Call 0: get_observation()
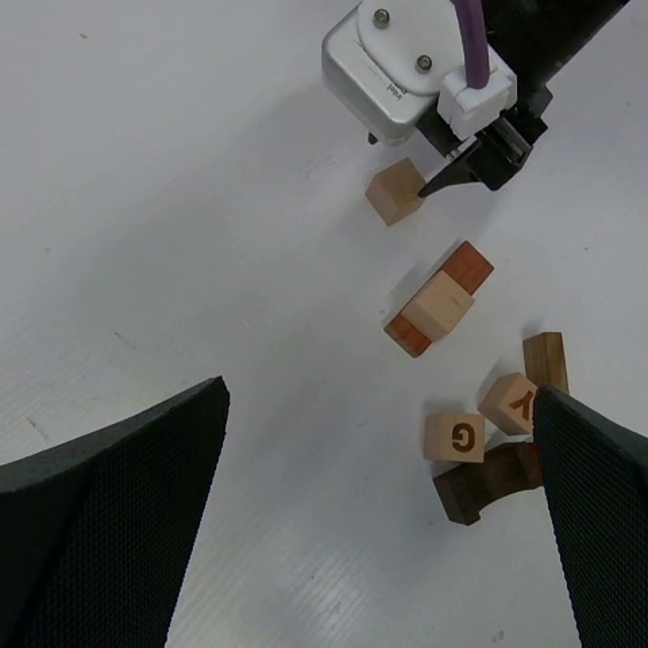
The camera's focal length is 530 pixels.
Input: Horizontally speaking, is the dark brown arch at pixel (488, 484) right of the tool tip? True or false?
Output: True.
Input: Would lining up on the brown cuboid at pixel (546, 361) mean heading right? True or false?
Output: True.
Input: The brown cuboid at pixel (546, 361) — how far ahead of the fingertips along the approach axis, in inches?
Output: 5.2
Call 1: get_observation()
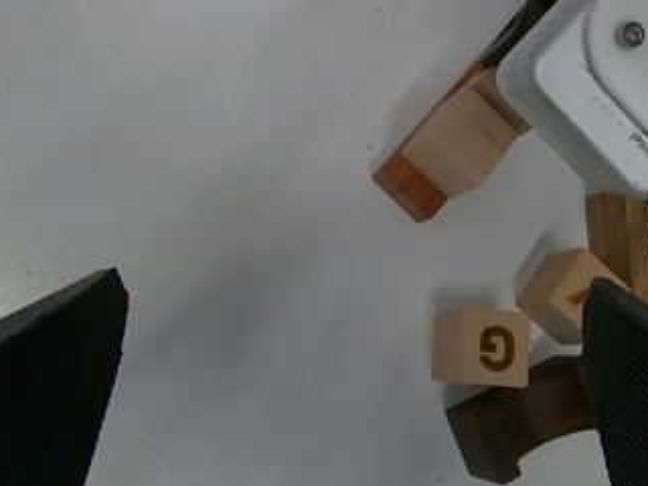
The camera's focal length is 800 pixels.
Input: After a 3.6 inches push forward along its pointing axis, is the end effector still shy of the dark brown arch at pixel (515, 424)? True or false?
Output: False.
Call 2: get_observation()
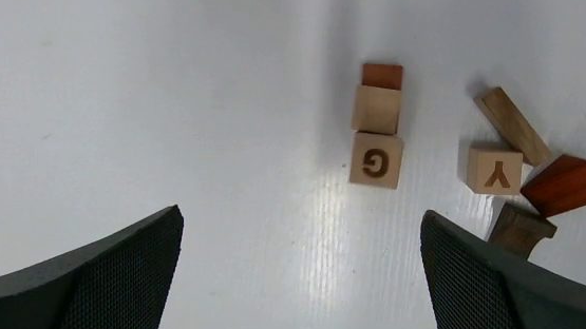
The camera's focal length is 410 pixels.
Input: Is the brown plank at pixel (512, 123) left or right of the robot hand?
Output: right
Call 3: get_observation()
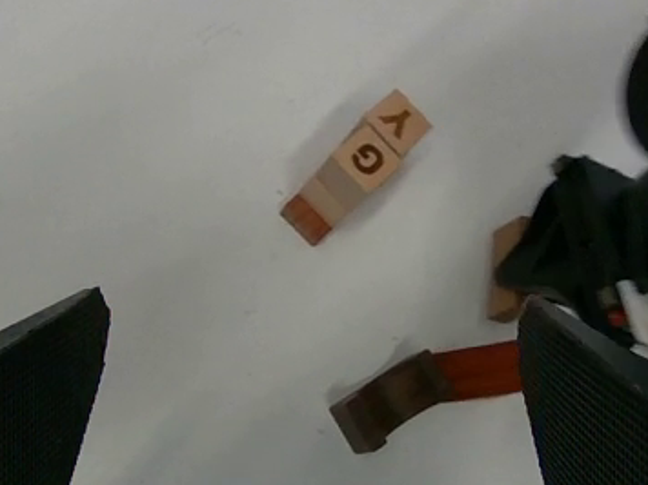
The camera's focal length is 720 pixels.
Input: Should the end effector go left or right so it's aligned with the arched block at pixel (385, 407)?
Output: right
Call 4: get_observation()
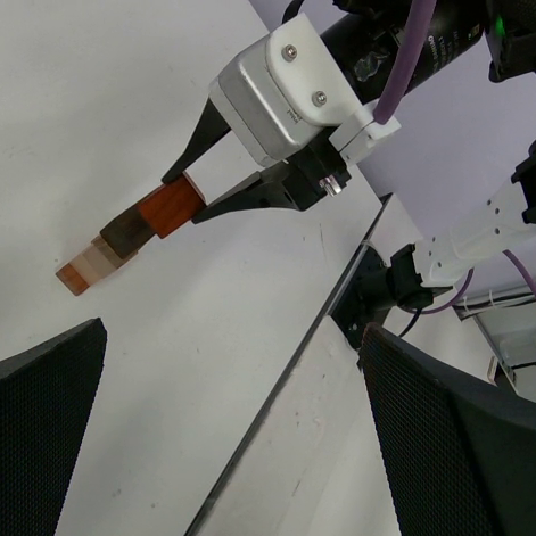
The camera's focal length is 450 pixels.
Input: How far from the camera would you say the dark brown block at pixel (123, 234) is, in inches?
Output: 13.8
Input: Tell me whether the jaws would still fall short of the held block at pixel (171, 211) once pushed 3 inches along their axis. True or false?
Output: True.
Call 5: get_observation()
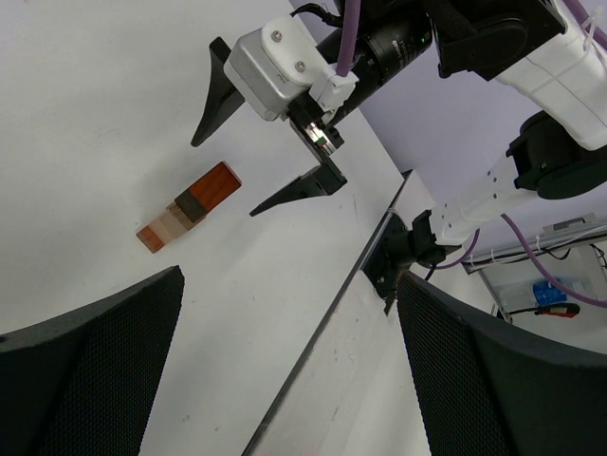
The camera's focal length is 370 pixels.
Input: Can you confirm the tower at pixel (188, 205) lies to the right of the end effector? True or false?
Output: False.
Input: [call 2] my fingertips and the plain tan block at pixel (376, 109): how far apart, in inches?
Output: 5.5
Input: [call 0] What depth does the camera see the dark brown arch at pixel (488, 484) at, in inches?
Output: 13.5
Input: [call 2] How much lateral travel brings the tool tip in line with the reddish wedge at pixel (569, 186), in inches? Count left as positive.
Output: -6.9
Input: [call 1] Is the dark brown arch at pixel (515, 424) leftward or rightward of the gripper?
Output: right
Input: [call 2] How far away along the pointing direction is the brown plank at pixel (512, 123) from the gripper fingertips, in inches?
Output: 4.6
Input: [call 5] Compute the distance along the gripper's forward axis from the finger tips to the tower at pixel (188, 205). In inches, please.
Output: 6.6
